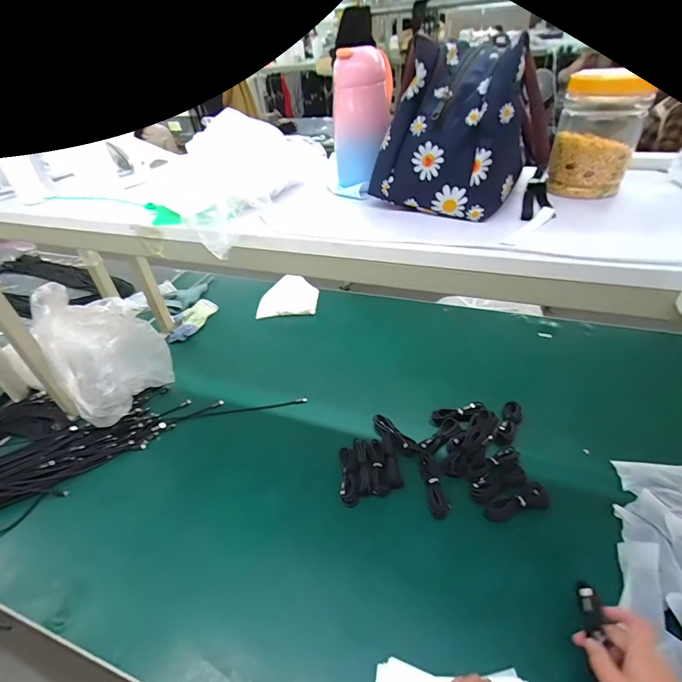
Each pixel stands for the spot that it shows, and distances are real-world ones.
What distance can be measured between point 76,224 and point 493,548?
80.4cm

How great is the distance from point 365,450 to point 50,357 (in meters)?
0.659

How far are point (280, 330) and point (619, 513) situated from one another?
0.850 metres

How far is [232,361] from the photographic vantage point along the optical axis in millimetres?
1021

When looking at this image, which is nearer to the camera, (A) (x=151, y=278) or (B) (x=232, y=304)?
(A) (x=151, y=278)

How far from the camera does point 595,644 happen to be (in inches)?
17.64

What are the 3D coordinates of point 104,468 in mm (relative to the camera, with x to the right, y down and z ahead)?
(-483, 259, 776)

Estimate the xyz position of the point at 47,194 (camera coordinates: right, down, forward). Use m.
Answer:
(-0.458, -0.228, 0.593)

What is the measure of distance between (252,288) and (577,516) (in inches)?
41.19

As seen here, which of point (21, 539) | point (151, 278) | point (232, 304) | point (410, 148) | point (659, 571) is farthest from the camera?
point (232, 304)

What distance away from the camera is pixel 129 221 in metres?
0.495

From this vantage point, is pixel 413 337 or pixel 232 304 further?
pixel 232 304

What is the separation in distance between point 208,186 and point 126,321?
0.435 m

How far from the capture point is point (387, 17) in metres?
1.885

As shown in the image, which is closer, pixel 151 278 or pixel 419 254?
pixel 419 254

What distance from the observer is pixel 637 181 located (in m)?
0.481

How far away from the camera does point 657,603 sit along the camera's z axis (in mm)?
524

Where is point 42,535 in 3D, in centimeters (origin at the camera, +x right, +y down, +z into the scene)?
(-53.6, 34.9, 68.3)

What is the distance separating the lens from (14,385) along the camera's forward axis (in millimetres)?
911

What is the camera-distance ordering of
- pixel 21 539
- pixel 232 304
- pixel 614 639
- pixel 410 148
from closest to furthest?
pixel 410 148 → pixel 614 639 → pixel 21 539 → pixel 232 304

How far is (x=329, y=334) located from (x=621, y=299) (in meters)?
0.713

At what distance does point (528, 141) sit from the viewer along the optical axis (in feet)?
1.415

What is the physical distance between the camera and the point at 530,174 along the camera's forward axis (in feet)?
1.686
